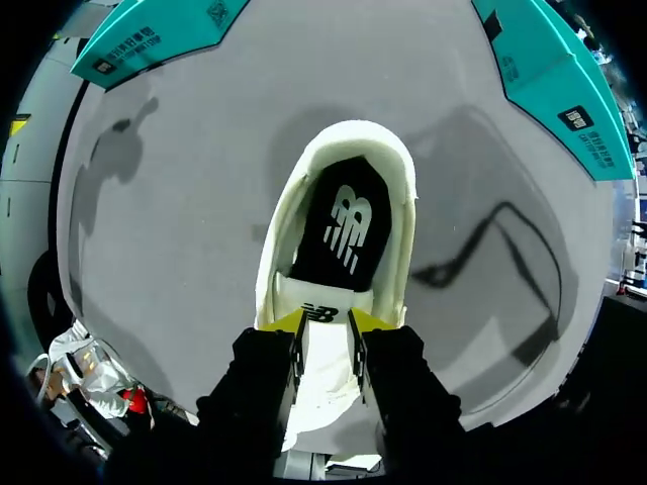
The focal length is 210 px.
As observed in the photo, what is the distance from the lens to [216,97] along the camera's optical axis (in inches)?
7.35

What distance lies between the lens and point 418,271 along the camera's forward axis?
19.3 centimetres

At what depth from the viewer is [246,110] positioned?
0.614 feet

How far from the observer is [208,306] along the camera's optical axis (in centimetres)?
20.4

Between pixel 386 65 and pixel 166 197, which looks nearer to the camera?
pixel 386 65

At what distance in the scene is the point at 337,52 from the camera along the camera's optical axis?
177 millimetres

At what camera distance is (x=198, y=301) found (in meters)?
0.205

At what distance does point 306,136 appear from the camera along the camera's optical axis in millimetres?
187

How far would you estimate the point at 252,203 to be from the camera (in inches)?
7.65

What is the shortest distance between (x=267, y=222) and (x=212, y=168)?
0.086m

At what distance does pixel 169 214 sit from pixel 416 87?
31.0cm

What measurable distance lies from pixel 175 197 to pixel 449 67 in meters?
0.362

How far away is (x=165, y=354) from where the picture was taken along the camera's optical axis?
0.215m

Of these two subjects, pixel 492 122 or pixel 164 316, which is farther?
pixel 164 316

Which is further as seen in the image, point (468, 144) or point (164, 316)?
point (164, 316)

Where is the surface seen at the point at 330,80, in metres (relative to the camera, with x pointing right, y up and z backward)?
(0.002, 0.157, -0.181)

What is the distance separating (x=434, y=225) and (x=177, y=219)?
10.74 inches

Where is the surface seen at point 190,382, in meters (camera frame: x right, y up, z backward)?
(-0.211, -0.230, -0.216)

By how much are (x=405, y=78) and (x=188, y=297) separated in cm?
34.9

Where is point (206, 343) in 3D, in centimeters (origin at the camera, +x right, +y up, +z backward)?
(-15.0, -13.7, -20.8)

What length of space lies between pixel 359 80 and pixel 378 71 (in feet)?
0.088
